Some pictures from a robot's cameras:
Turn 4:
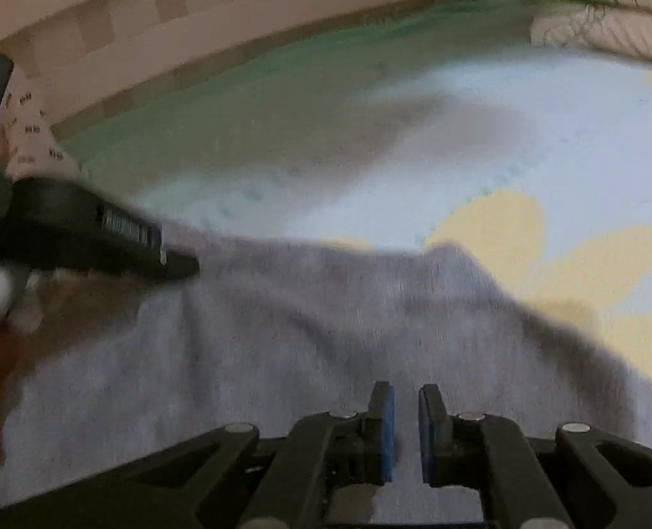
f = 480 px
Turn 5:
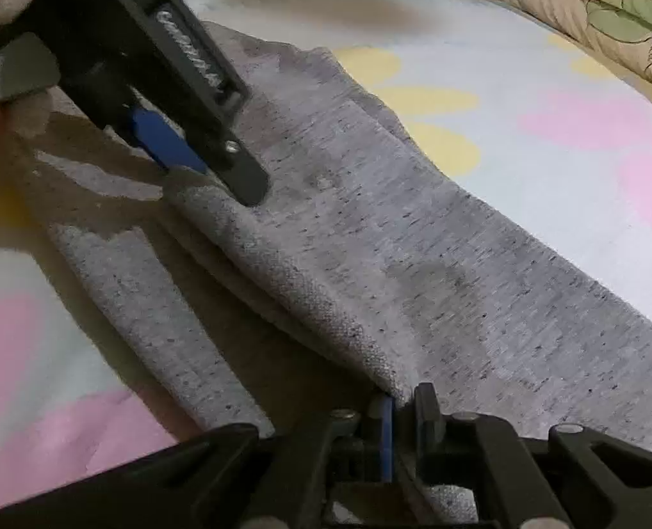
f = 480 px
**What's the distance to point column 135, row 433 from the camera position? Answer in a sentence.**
Point column 135, row 433 has a depth from the camera of 17 cm.

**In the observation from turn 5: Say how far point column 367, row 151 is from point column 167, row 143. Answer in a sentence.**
The direct distance between point column 367, row 151 and point column 167, row 143 works out to 11 cm.

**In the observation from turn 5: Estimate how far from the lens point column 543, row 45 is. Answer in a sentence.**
Relative to the camera, point column 543, row 45 sits at a depth of 59 cm.

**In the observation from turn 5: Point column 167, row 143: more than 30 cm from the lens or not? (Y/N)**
N.

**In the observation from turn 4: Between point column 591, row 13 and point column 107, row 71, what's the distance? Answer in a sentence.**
From point column 591, row 13 to point column 107, row 71 it is 71 cm.

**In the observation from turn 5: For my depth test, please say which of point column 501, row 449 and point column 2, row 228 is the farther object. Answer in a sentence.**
In terms of distance to the camera, between point column 501, row 449 and point column 2, row 228 the larger belongs to point column 2, row 228.

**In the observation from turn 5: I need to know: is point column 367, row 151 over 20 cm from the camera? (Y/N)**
Y.

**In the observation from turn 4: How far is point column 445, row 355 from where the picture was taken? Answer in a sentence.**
The camera's distance to point column 445, row 355 comes out to 19 cm.

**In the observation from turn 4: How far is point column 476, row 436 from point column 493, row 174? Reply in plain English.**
Straight-line distance, point column 476, row 436 to point column 493, row 174: 29 cm.

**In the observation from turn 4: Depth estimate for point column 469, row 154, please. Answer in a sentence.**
The camera sees point column 469, row 154 at a depth of 38 cm.

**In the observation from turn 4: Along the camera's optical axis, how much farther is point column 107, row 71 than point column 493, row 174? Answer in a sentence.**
Relative to point column 493, row 174, point column 107, row 71 is further back by 27 cm.

